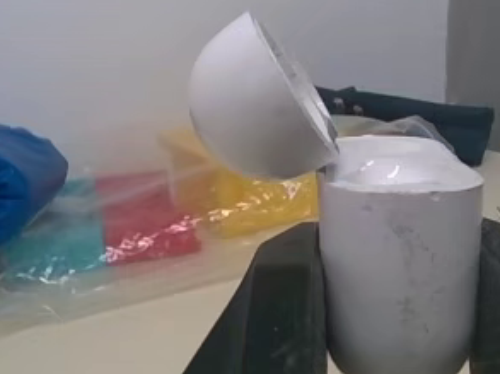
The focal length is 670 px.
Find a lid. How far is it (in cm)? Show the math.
Pixel: (260, 116)
Endpoints: (210, 42), (299, 175)
Size in pixels = √((299 - 210)² + (175 - 42)²) = 160 px
Actual size ≈ 1.9 cm
Distance = focal length · actual size / size in pixels = 670 · 1.9 / 160 = 8.0 cm
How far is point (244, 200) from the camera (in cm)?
54.8
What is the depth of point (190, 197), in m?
0.532
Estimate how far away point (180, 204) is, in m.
0.524
